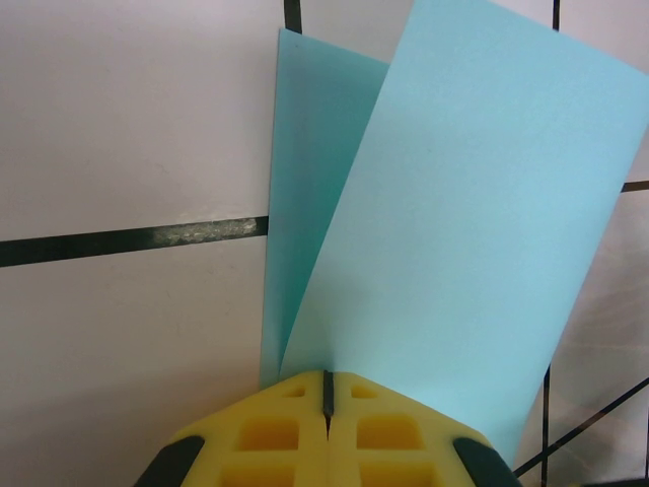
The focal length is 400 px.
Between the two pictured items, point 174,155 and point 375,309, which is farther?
point 375,309

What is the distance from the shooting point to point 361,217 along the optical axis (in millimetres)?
89

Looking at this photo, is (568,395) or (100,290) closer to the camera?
(100,290)

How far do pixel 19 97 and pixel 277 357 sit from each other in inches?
2.60

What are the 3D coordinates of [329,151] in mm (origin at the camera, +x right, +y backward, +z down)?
(1, -91, -21)

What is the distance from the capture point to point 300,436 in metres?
0.065

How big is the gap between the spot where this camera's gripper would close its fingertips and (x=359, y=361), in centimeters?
1.0

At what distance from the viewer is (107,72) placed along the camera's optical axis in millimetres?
67

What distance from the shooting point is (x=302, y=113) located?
0.087m

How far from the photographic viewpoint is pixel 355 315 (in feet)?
0.311

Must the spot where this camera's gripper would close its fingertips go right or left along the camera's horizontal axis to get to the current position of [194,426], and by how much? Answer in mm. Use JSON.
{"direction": "left", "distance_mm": 23}

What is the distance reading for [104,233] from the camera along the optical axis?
0.226 ft

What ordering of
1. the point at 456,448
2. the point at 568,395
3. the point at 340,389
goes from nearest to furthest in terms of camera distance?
the point at 456,448
the point at 340,389
the point at 568,395

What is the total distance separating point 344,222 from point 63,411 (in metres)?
0.063

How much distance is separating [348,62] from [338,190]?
0.096ft

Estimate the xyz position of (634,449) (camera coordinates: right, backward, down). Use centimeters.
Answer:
(15.8, -20.2, 10.4)

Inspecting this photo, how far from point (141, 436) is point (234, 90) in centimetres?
6.9

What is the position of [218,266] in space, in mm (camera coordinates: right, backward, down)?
(-21, -80, 4)

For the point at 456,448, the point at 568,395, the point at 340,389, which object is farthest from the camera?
the point at 568,395

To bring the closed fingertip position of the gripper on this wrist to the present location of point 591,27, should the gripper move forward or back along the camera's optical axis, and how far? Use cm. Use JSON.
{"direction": "forward", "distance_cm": 5.1}

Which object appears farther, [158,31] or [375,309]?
[375,309]

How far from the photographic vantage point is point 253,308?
85 millimetres

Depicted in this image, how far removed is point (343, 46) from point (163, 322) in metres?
0.071

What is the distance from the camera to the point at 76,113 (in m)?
0.065

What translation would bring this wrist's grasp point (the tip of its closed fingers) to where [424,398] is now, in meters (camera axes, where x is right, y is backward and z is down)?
(0.027, -0.019, 0.009)

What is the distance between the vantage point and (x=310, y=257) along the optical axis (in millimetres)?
91

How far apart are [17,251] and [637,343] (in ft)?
0.802
